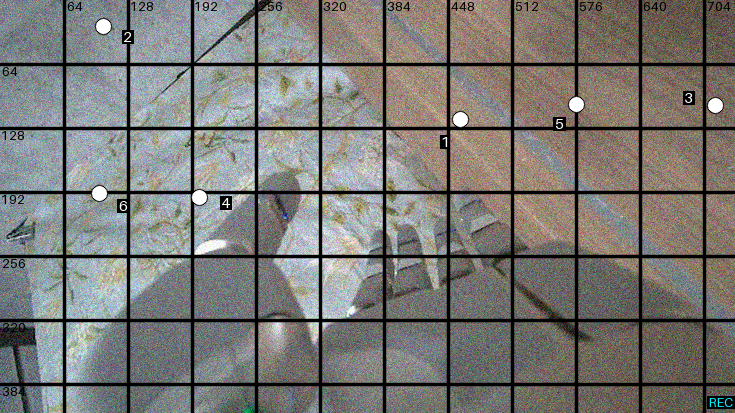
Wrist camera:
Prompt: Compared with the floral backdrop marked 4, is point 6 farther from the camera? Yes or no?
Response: yes

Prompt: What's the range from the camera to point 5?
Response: about 22.5 cm

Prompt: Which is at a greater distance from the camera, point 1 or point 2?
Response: point 2

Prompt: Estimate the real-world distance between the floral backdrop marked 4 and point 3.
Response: about 72.6 cm

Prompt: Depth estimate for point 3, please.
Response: about 15.6 cm

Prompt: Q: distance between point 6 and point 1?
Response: about 88.0 cm

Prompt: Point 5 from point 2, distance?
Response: about 104.3 cm

